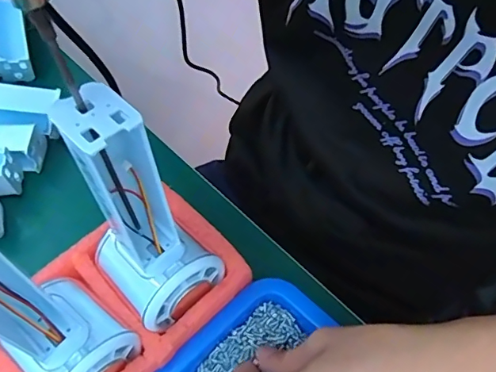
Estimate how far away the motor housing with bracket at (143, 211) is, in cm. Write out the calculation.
Edges: (53, 104), (173, 322)
Actual size ≈ 12.4 cm
Size in the image = √((173 - 53)² + (322 - 104)²) = 249 px
Focal length ≈ 460 px
Depth = focal length × actual size / size in the image = 460 × 12.4 / 249 = 22.9 cm
